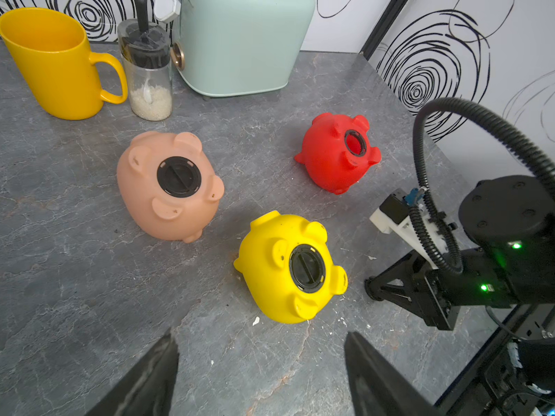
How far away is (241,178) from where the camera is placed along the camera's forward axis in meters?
0.379

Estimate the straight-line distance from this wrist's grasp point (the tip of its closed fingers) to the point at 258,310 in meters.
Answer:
0.213

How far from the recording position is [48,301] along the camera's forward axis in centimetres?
22.1

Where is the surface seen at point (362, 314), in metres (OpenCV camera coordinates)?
(0.121, 0.144, 0.346)

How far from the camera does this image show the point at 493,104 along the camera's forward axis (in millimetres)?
596

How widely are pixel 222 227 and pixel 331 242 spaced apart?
176mm

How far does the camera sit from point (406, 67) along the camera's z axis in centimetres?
72.9

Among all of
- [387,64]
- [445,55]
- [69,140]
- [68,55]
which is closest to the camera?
[68,55]

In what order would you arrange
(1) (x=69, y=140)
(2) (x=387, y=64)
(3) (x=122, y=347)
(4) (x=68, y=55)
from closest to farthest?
(3) (x=122, y=347) < (4) (x=68, y=55) < (1) (x=69, y=140) < (2) (x=387, y=64)

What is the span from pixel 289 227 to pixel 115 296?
0.206 meters

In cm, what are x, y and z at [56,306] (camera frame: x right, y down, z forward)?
(-22.8, 9.5, 22.2)

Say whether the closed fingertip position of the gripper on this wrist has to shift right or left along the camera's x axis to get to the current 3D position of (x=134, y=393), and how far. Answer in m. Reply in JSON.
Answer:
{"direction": "left", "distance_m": 0.032}

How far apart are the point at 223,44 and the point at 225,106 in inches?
4.14

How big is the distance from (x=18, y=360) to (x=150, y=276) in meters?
0.126

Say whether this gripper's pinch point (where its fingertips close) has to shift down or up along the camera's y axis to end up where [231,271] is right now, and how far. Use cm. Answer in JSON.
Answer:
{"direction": "down", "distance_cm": 2.7}

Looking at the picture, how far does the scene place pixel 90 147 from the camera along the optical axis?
310 millimetres

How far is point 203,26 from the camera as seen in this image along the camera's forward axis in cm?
32.9

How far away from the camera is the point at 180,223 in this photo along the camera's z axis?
231 mm

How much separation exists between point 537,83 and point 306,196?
55.8 centimetres

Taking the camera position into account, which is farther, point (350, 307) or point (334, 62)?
point (334, 62)

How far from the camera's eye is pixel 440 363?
0.357 m

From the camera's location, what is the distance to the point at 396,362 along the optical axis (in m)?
0.331

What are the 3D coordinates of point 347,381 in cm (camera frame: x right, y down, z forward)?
(8.5, 20.3, 29.6)

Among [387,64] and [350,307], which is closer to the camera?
[350,307]

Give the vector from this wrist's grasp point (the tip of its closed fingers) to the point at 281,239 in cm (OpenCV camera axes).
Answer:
(1.0, -2.2, 13.4)

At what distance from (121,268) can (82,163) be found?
0.498 feet
